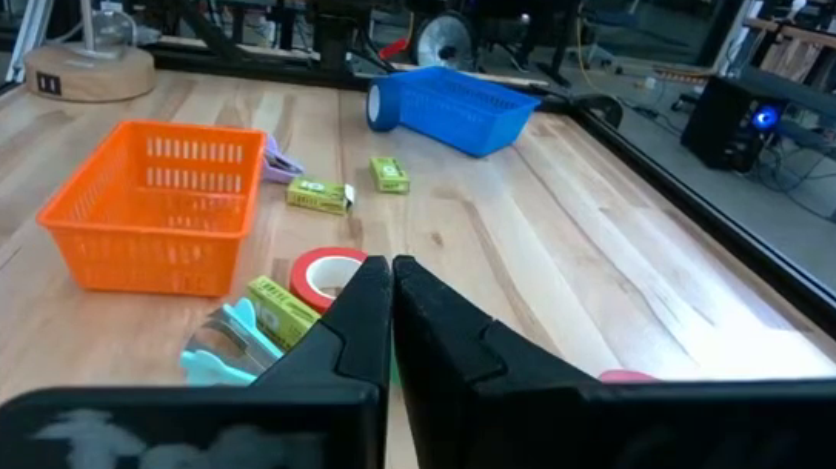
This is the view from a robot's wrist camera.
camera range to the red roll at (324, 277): 32.6 cm
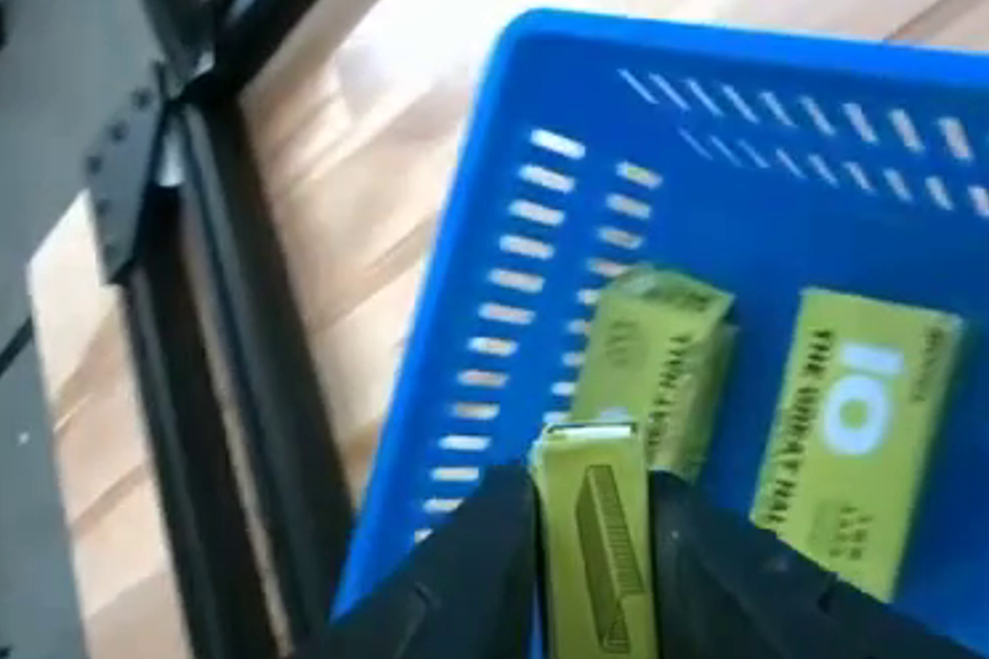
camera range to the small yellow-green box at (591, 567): 9.2 cm
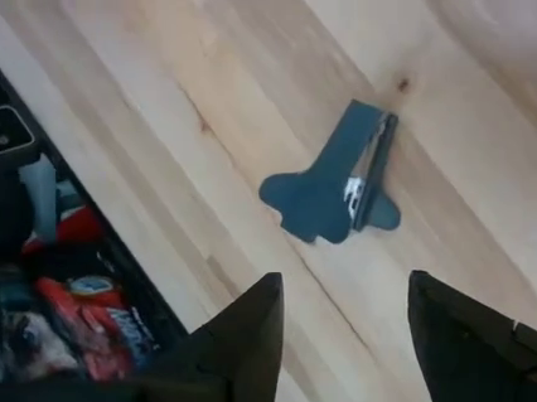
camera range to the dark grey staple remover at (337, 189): 13.5 cm
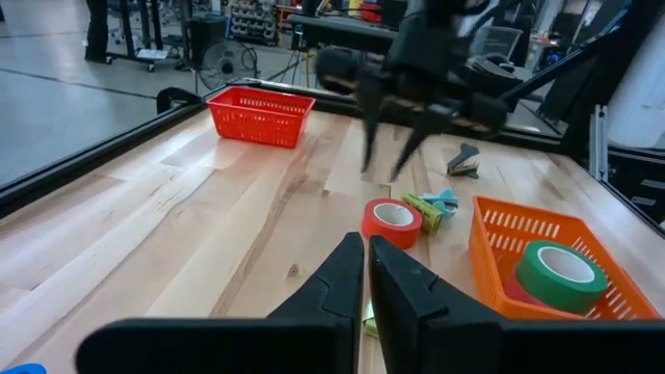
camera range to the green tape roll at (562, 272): 25.8 cm
